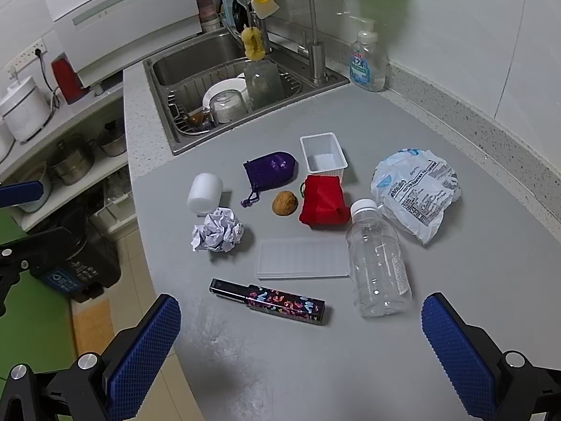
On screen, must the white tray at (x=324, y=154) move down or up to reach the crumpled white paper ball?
down

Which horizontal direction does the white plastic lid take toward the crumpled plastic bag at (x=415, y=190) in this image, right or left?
right

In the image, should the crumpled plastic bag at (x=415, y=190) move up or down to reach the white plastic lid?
down

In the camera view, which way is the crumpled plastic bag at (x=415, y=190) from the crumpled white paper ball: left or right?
right

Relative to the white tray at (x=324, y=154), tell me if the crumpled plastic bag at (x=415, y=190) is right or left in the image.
right

